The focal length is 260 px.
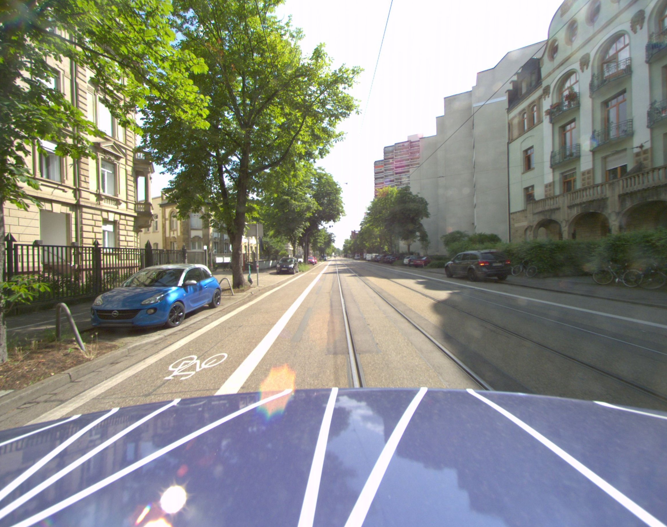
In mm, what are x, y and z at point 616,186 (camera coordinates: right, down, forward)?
(15286, -4176, 13911)

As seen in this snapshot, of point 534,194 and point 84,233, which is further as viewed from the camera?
point 534,194

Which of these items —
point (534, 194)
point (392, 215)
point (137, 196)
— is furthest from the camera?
point (392, 215)

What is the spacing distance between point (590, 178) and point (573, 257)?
7009 millimetres

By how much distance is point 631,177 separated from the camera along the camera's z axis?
517 inches

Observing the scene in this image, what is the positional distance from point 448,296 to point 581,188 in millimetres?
15822

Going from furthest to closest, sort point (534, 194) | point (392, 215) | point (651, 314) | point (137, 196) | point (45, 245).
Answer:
point (392, 215) > point (534, 194) > point (137, 196) > point (45, 245) > point (651, 314)

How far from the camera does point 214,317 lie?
8.03 m

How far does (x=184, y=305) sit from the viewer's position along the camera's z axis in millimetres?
6880

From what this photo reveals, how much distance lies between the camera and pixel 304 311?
8080mm

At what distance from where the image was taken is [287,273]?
957 inches

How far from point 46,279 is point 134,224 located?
1266 cm

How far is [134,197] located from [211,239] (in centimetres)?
1206

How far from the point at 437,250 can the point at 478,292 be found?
44.6 m

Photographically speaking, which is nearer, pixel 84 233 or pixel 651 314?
pixel 651 314

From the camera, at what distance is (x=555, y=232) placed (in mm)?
19903

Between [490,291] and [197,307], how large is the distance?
1130 centimetres

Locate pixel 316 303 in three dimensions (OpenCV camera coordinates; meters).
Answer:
(-0.58, 1.41, 9.49)

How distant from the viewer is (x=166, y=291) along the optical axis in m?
6.50

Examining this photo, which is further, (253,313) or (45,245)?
(45,245)

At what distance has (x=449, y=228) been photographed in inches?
1577

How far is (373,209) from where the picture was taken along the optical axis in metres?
51.4

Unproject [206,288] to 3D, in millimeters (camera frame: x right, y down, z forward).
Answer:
(-3911, 768, 8160)
